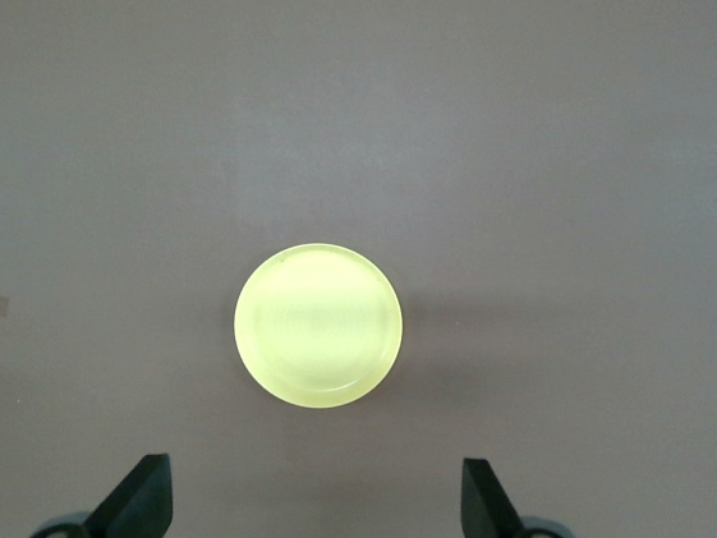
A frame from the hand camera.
gripper to the yellow plate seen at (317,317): go left or go right? Return JSON.
Answer:
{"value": "left"}
Along the gripper's pointing direction, would the yellow plate lie beyond a 300mm advance? Return JSON.
Answer:
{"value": true}
